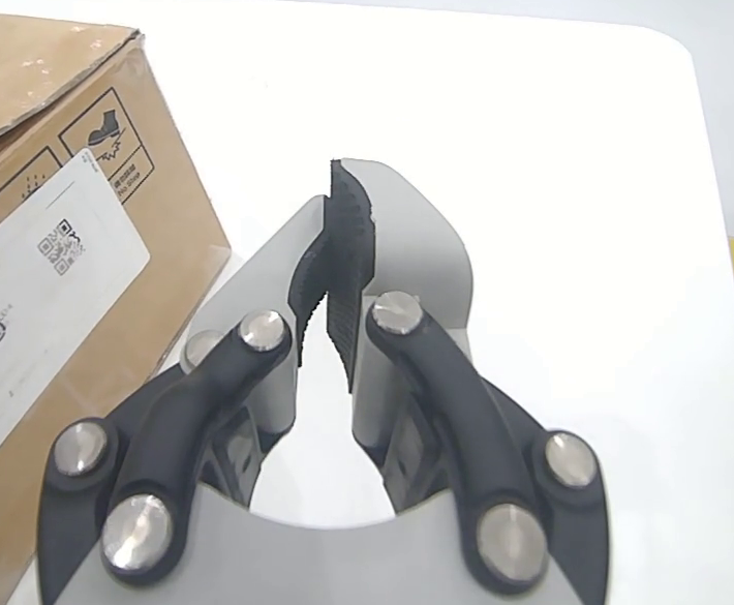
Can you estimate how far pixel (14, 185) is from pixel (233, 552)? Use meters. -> 0.165
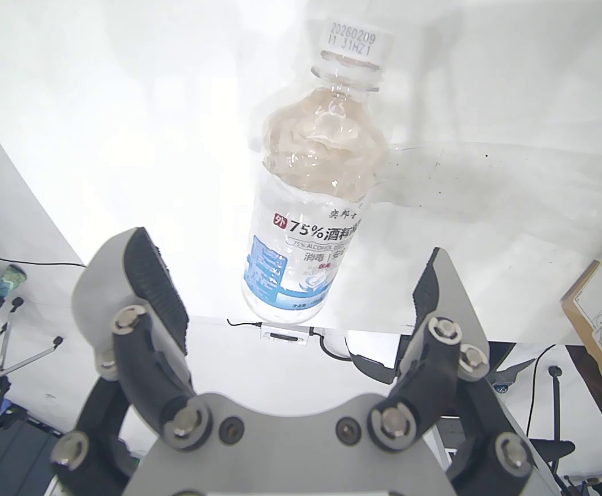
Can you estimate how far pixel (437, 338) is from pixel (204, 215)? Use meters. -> 0.190
